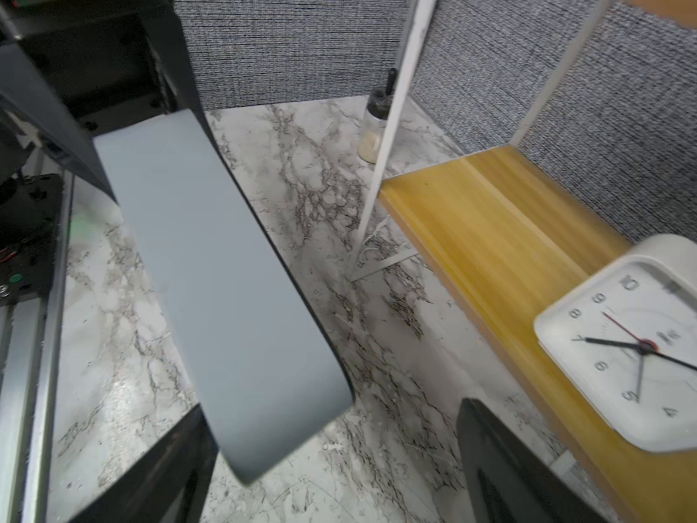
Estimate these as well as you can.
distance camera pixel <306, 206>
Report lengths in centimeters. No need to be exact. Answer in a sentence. Seen from the camera, pixel <306, 206> lies at a depth of 49 cm.
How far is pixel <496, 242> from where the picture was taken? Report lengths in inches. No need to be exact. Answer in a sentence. Pixel <496, 242> lies at roughly 11 in from the camera.
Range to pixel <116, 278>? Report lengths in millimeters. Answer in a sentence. Pixel <116, 278> has a depth from the camera of 362 mm.
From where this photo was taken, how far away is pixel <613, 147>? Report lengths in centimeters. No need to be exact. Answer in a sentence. The camera sees pixel <613, 147> at a depth of 45 cm.
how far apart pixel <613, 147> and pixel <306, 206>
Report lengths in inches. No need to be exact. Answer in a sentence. The real-world distance between pixel <613, 147> and pixel <306, 206> is approximately 19 in.
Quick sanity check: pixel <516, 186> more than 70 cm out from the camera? No
